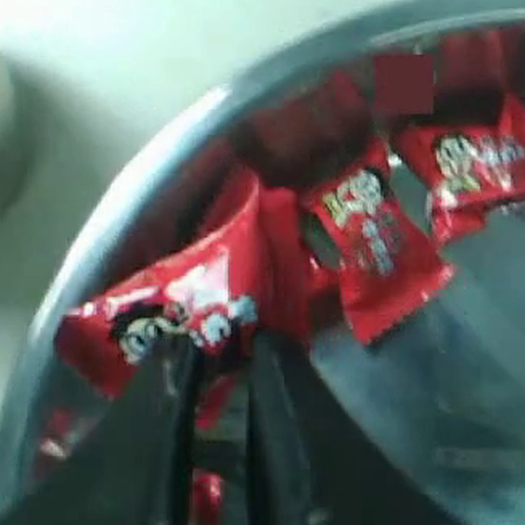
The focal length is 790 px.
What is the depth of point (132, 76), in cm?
21.7
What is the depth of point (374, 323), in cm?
18.4
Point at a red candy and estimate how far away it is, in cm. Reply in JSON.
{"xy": [390, 267], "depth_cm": 18.1}
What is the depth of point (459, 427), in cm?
18.5
